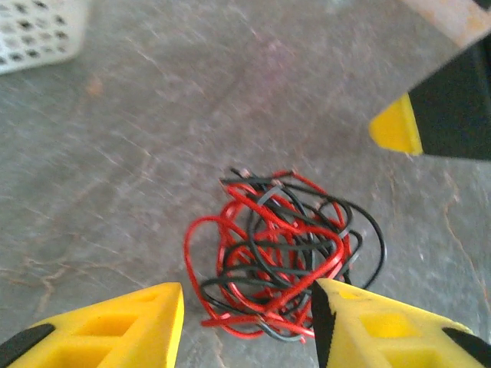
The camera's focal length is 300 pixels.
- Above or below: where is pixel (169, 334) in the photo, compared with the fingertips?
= below
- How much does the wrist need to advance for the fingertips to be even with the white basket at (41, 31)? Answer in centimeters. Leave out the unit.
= 15.4
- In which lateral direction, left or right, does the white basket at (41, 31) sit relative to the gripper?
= left
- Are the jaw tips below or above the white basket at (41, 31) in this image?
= below
